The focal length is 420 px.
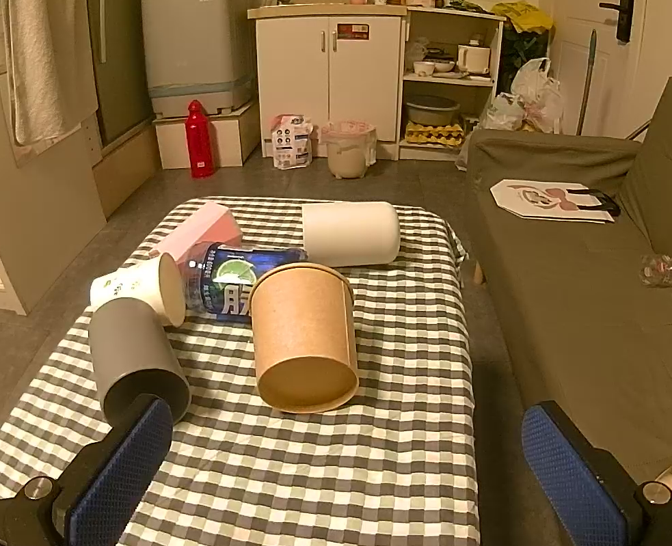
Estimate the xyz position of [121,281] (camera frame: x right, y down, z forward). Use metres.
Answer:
(-0.200, 0.008, 0.357)

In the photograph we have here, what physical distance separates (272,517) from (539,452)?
8.30 inches

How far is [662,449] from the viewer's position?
0.447 metres

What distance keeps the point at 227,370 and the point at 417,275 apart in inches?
8.92

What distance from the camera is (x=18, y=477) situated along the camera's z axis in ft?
0.782

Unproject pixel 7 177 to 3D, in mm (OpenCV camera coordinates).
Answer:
(-1049, -307, 1018)

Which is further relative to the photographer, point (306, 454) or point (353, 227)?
point (353, 227)

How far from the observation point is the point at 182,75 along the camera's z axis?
5.969 feet

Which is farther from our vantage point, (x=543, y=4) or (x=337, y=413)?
(x=543, y=4)

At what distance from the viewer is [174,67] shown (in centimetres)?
179.4

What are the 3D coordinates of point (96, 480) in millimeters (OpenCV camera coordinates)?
(-48, 41, 67)

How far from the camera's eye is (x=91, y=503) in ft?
0.206

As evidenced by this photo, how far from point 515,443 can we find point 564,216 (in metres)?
0.590

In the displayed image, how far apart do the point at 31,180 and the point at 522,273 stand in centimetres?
149.5

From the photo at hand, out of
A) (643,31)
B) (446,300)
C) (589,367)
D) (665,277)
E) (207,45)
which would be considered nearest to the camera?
(446,300)

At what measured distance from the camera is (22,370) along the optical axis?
0.962 m

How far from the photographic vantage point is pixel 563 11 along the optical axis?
159.0 centimetres

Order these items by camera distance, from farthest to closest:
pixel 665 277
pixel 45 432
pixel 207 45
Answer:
pixel 207 45 > pixel 665 277 > pixel 45 432

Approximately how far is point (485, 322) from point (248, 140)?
1.563m

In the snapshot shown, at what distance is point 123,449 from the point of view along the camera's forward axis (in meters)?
0.078

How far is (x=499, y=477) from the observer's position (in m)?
0.725

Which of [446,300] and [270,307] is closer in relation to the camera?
[270,307]

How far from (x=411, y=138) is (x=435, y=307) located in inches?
72.28
